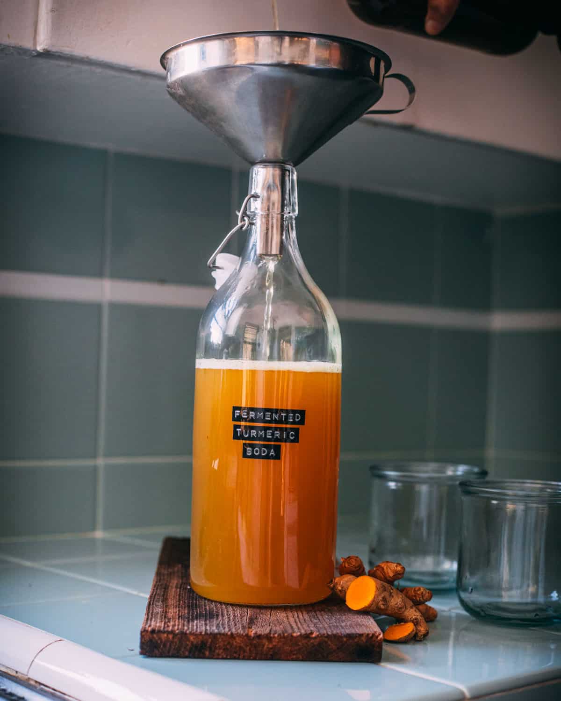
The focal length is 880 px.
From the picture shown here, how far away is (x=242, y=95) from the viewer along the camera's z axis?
2.36ft

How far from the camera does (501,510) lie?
2.49 ft

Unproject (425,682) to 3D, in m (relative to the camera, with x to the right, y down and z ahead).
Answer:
(0.10, 0.23, 0.61)

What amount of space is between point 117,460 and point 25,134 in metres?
0.44

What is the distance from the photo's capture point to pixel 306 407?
2.41ft

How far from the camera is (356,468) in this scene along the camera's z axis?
1.38 metres

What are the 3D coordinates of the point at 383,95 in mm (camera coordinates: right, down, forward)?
(111, -276, 948)

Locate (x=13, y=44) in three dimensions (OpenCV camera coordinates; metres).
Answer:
(-0.24, -0.28, 0.79)

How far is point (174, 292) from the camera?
4.00ft

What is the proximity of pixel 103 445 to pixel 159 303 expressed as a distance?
207 millimetres

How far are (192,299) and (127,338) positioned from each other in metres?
0.11

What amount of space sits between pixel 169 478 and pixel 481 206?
750 mm

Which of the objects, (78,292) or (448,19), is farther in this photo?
(78,292)

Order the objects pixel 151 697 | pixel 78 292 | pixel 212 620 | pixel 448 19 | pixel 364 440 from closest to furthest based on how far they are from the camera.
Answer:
pixel 151 697, pixel 212 620, pixel 448 19, pixel 78 292, pixel 364 440

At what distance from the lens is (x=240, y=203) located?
4.14ft

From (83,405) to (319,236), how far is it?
1.48ft

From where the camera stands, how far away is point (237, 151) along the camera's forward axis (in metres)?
0.78

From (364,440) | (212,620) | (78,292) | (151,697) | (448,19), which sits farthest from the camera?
(364,440)

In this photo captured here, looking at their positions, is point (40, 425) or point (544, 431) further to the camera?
point (544, 431)

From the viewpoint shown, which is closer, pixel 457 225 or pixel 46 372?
pixel 46 372

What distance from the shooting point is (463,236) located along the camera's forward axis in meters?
1.54

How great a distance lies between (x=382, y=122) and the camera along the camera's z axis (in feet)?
3.35

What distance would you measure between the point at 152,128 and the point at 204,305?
0.92 feet
